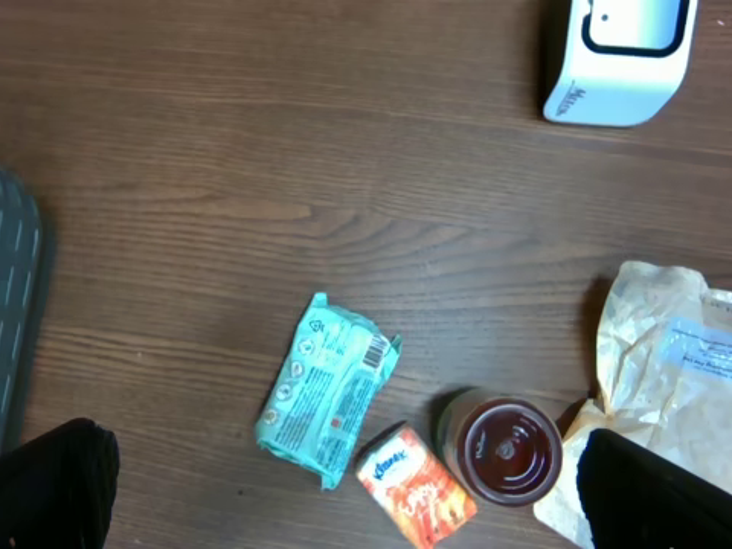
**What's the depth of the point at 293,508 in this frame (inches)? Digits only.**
14.4

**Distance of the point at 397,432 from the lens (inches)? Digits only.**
14.1

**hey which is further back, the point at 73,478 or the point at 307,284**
point at 307,284

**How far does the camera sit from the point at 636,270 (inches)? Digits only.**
15.0

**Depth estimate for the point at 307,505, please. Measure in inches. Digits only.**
14.5

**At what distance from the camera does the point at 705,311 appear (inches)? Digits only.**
13.6

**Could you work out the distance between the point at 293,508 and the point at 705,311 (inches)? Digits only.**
12.7

